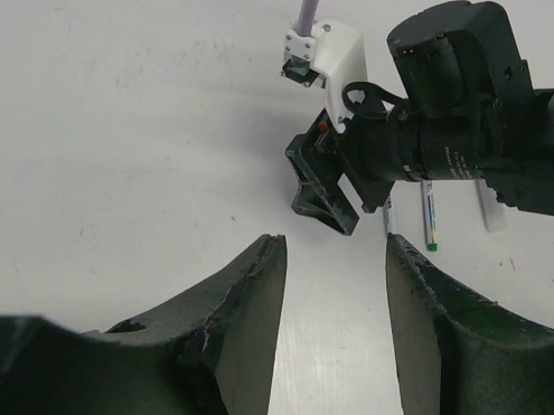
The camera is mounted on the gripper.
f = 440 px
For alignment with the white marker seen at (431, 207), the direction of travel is right.
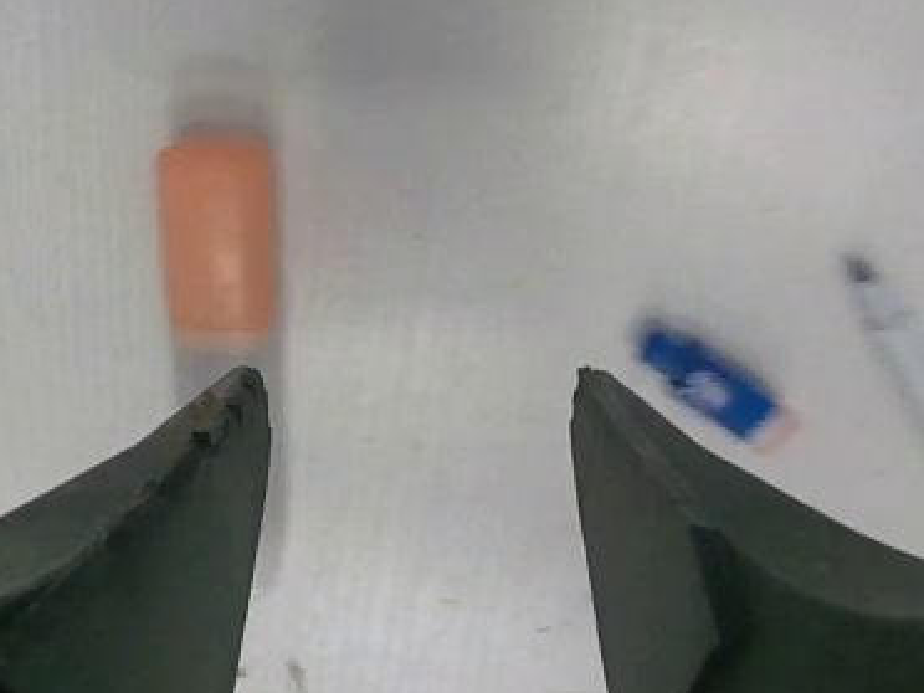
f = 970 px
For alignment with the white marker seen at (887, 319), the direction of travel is right.
